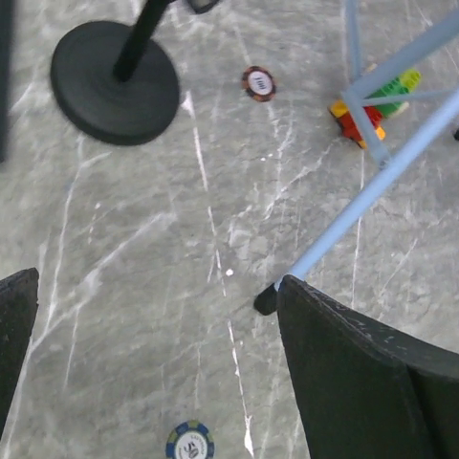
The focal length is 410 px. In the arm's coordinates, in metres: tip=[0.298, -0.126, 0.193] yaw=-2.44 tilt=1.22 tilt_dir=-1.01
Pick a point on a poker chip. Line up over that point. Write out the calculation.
Poker chip: pixel (256, 78)
Spot straight below the gripper: (76, 321)
Error right in the picture: about 0.160 m
Error up in the picture: about 0.251 m
Picture right, in the arm's axes = (cos(yaw), sin(yaw)) = (cos(-2.44), sin(-2.44)) = (-0.764, -0.645)
Picture up, in the arm's axes = (-sin(yaw), cos(yaw)) = (0.645, -0.764)
Move = error right * picture right + error up * picture up = 0.160 * (-0.764, -0.645) + 0.251 * (0.645, -0.764) = (0.040, -0.295) m
Target = tip + move = (0.298, -0.126) + (0.040, -0.295) = (0.338, -0.421) m
Distance to move = sqrt(0.040^2 + (-0.295)^2) = 0.298 m
Already lined up (within 0.02 m)? 0.298 >= 0.02, so no
